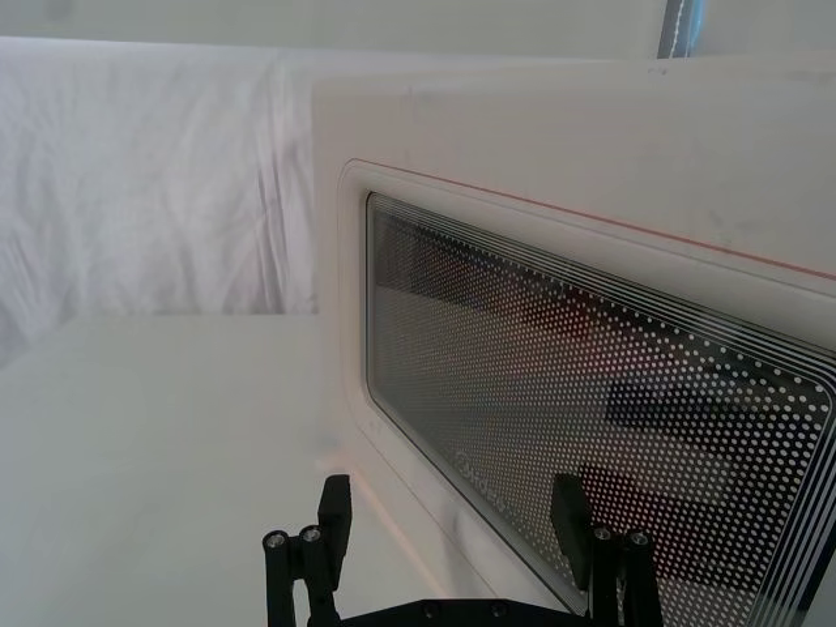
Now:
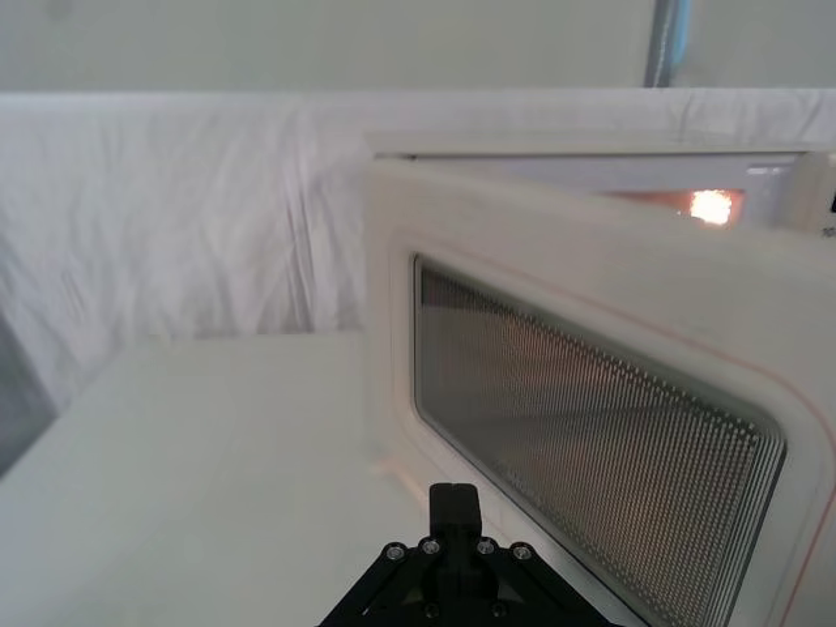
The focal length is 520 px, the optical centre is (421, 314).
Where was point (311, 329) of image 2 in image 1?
[281, 312]
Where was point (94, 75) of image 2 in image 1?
[65, 30]
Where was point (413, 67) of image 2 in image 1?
[410, 39]
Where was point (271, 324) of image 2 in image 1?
[237, 305]
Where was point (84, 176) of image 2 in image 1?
[34, 129]
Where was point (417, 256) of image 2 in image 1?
[370, 194]
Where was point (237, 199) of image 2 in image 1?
[204, 162]
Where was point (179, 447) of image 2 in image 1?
[100, 428]
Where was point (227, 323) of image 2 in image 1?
[190, 300]
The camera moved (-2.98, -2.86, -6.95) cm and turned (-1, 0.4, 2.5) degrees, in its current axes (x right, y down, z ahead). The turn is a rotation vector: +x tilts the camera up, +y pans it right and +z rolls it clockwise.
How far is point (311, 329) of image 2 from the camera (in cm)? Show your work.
Match in image 1: (281, 312)
Lens distortion: small
With the camera's turn undone = (281, 312) rotated by (1, -0.4, -2.5) degrees = (277, 309)
Shift in x = 277 - 311 = -34 px
Pixels from centre = 277 - 421 = -144 px
Depth = (focal length * move right - pixels from centre * move ahead) / shift = (520 * (-2.98) - (-144) * (-6.95)) / (-34) = (-1549.6 - 1000.8) / (-34) = -2550.4 / (-34) = 75.0 cm
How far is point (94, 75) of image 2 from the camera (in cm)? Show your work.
Match in image 1: (65, 30)
Lens distortion: small
With the camera's turn undone = (65, 30) rotated by (1, -0.4, -2.5) degrees = (44, 33)
Shift in x = 44 - 94 = -50 px
Pixels from centre = 44 - 421 = -377 px
Depth = (focal length * move right - pixels from centre * move ahead) / shift = (520 * (-2.98) - (-377) * (-6.95)) / (-50) = (-1549.6 - 2620.15) / (-50) = -4169.75 / (-50) = 83.4 cm
